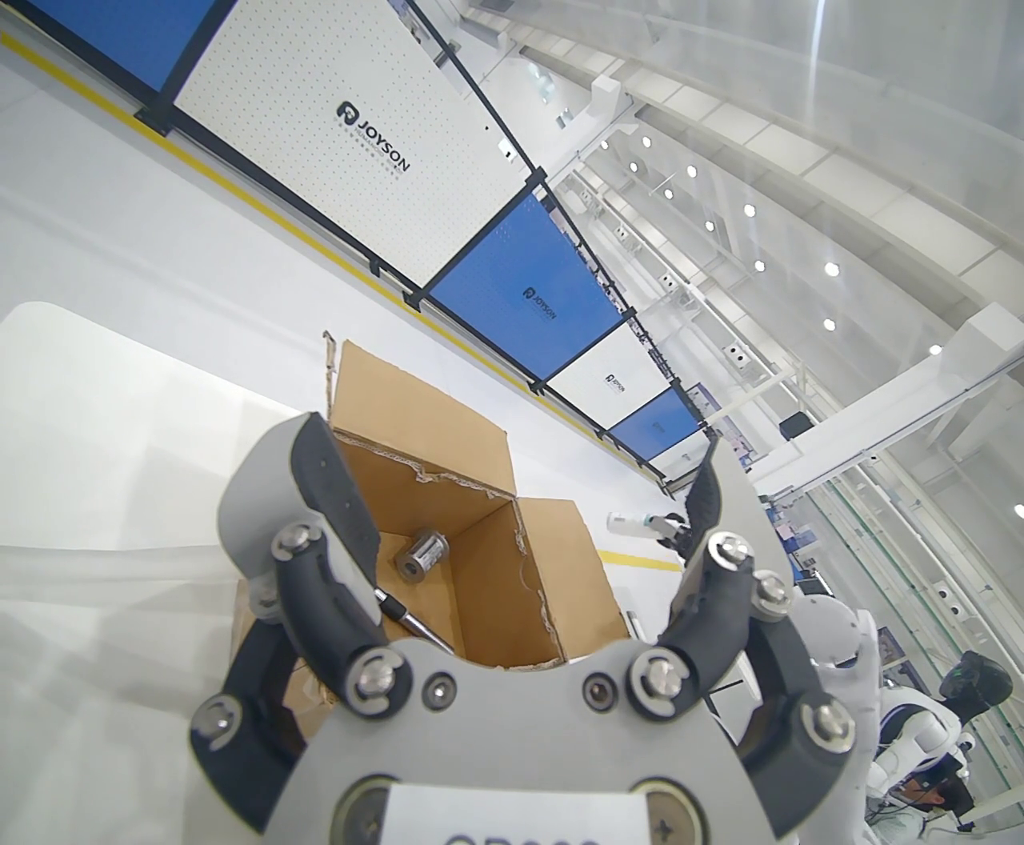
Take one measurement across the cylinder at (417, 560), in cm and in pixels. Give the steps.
Real span ≈ 7.6 cm
Opposite edges: (402, 576), (443, 535)
Span in pixels = √((443 − 402)² + (576 − 535)²) = 58 px
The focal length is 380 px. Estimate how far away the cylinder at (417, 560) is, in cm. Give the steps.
Distance from the camera = focal length × real span / span in pixels = 380 × 7.6 / 58 = 49.8 cm
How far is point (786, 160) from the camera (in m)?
7.054
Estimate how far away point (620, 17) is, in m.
7.925
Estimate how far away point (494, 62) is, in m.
8.040
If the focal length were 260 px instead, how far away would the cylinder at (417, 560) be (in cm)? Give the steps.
Distance from the camera = focal length × real span / span in pixels = 260 × 7.6 / 58 = 34.1 cm
